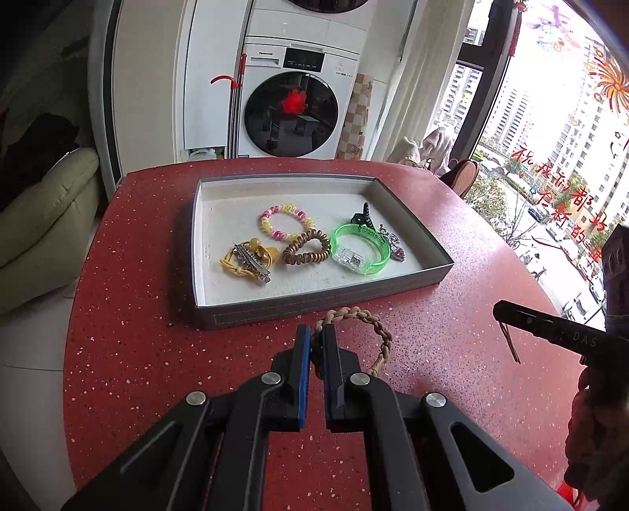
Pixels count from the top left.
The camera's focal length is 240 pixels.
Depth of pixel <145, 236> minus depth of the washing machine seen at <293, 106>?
approximately -775 mm
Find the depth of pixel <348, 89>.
approximately 1027 mm
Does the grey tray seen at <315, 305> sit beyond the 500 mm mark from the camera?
no
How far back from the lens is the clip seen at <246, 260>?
approximately 243 mm
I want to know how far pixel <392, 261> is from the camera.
approximately 297 mm
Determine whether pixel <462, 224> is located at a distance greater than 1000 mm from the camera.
no
